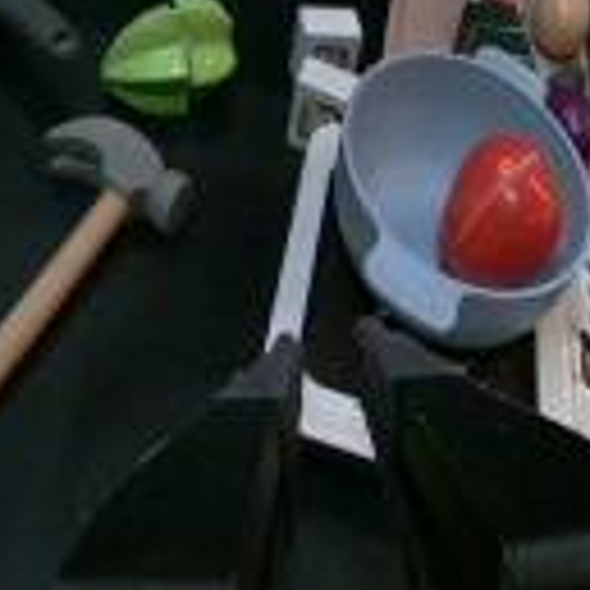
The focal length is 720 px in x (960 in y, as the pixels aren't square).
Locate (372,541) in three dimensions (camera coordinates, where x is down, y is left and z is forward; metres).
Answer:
(0.083, -0.035, 0.323)

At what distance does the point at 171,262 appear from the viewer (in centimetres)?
37.4

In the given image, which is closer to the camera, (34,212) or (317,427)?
(317,427)

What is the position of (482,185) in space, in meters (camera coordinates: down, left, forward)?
(-0.038, -0.086, 0.324)

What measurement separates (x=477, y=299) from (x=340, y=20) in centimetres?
21.0

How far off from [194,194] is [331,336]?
0.115 metres

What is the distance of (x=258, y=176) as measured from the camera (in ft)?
1.364

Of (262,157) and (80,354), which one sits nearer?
(80,354)

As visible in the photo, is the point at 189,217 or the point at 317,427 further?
the point at 189,217

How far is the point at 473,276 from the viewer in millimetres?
328

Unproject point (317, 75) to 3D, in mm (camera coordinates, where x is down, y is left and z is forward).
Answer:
(-95, -13, 411)

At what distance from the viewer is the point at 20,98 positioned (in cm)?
40.7

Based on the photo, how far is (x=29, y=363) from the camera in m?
0.331

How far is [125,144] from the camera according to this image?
0.369m

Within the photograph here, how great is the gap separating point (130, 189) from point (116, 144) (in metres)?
0.022

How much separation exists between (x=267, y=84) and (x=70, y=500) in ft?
0.774

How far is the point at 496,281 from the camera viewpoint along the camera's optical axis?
32.6cm

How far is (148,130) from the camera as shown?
415mm

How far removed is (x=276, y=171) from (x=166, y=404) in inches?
5.32

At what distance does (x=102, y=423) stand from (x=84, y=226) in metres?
0.074

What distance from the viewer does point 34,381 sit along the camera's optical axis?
1.074 feet
